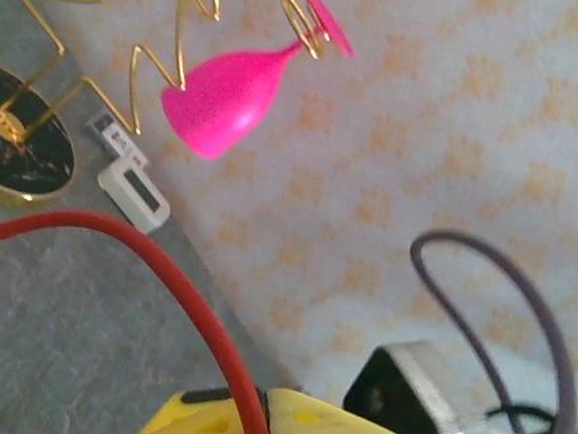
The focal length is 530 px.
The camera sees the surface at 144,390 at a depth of 48.8 centimetres.
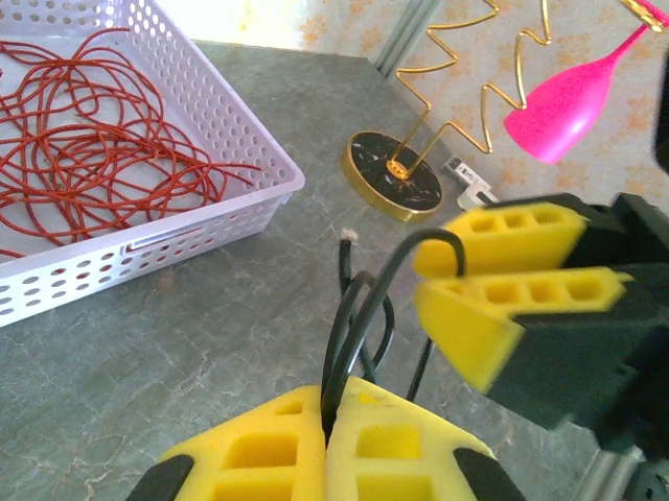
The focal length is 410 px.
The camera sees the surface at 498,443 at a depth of 39.5 centimetres.
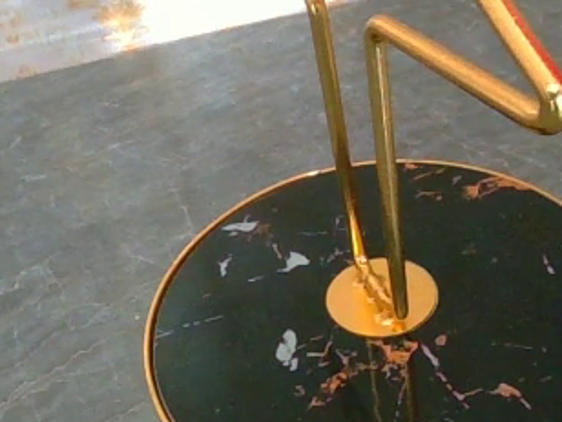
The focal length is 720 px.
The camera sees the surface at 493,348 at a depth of 20.3 centimetres.
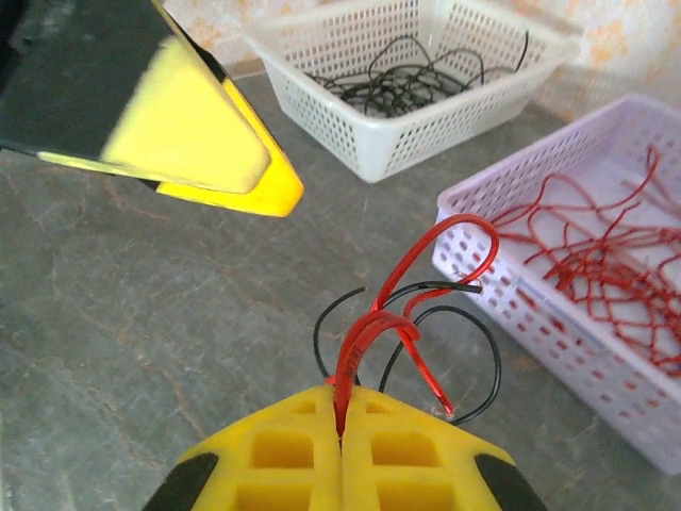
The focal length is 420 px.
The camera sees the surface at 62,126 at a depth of 10.2 centimetres.
